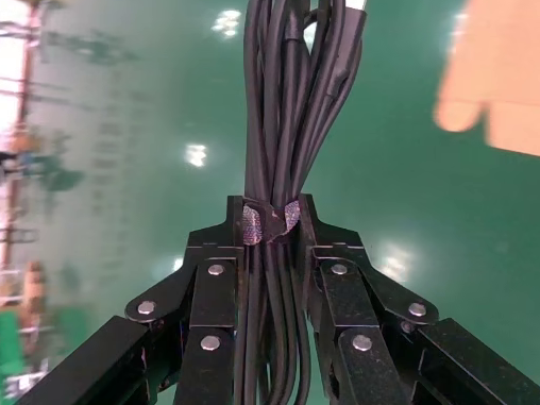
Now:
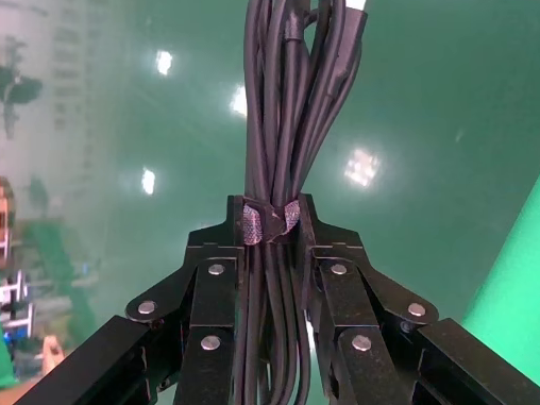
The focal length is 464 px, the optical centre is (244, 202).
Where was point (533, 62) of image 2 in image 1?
out of view
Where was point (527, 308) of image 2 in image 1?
out of view
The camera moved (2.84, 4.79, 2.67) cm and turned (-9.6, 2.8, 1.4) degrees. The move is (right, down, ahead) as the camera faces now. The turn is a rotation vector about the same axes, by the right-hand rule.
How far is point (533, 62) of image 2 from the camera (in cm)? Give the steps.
In image 1: out of view, so can't triangulate
Estimated depth ~ 38.7 cm
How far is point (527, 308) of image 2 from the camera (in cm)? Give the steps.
In image 1: out of view, so can't triangulate
Estimated depth ~ 35.7 cm
